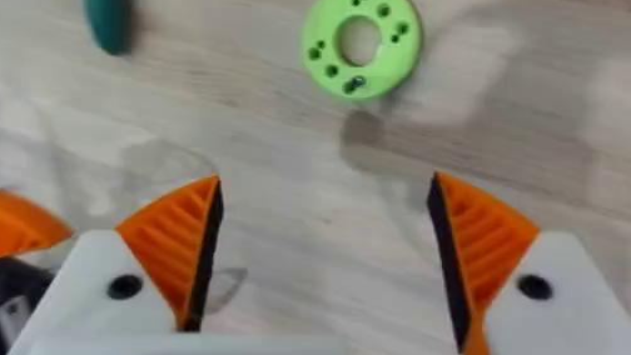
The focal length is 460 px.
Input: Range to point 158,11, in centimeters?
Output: 40.7 cm.
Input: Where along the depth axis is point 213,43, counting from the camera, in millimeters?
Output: 398 mm.
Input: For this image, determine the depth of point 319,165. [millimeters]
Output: 394 mm.
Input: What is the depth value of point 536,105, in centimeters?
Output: 33.2 cm.
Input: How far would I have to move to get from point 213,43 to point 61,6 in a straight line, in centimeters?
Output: 16.6 cm.
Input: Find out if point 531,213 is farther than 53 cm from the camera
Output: Nope.
